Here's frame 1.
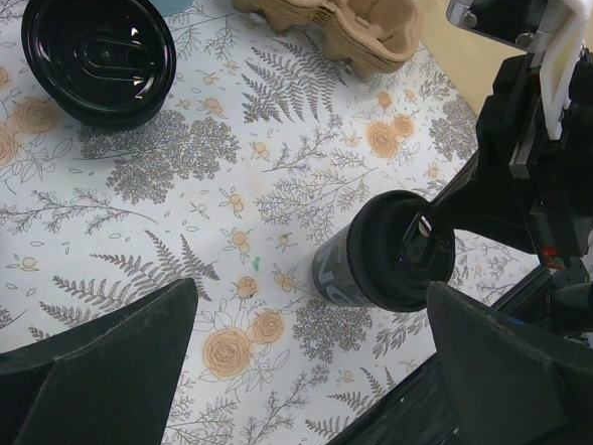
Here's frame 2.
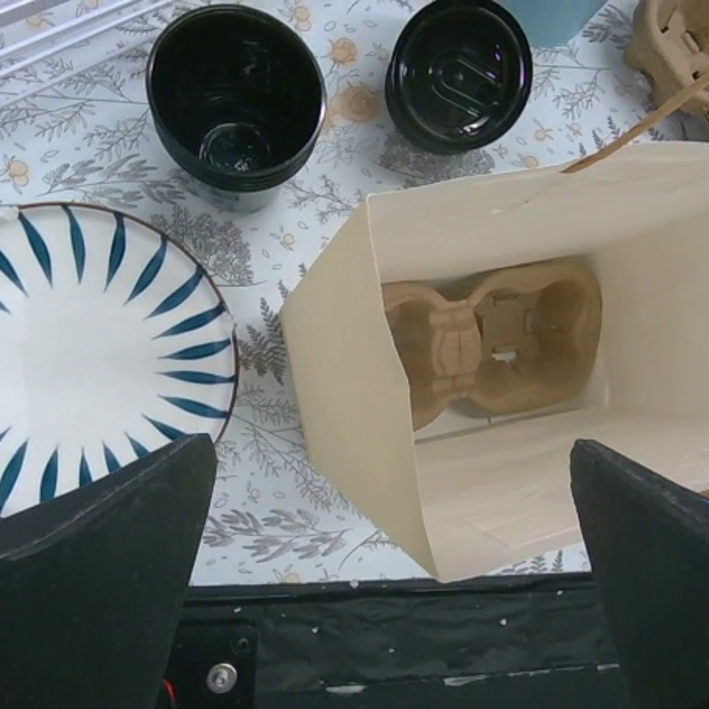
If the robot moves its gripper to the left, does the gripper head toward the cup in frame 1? No
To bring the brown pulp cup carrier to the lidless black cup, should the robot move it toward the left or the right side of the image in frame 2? left
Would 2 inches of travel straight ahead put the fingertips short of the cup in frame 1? Yes
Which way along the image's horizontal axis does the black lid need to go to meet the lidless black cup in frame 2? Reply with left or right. left
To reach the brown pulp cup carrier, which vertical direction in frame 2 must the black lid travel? down
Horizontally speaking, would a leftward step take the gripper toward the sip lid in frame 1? Yes
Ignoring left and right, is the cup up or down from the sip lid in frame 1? down
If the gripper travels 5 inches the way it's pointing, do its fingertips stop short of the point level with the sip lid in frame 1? Yes
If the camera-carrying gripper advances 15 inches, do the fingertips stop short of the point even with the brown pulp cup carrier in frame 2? No
